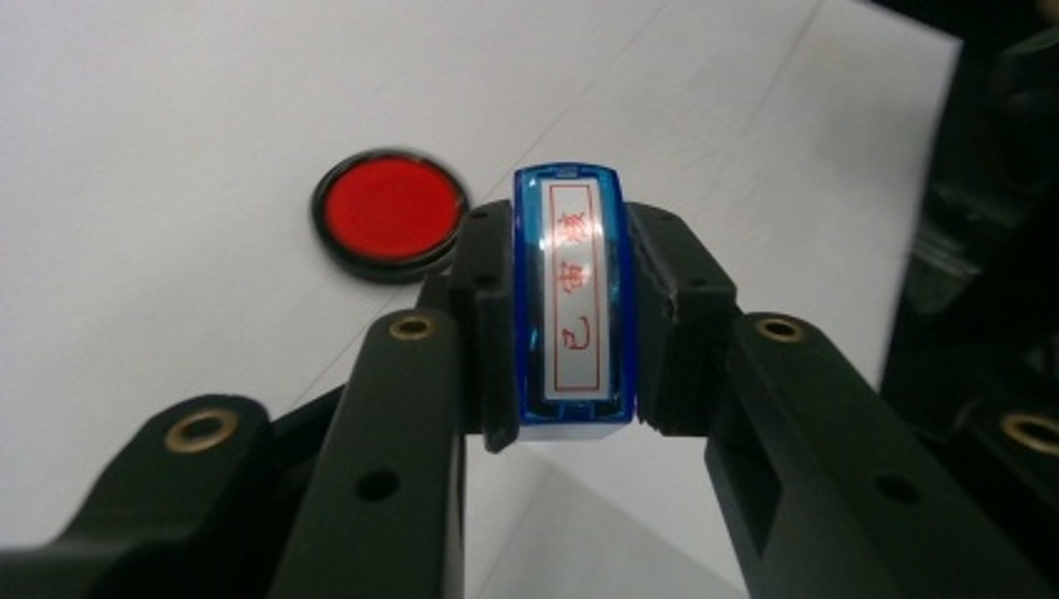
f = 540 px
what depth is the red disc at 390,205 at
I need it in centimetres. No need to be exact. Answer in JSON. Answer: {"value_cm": 24}
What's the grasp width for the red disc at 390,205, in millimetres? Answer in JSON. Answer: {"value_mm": 56}
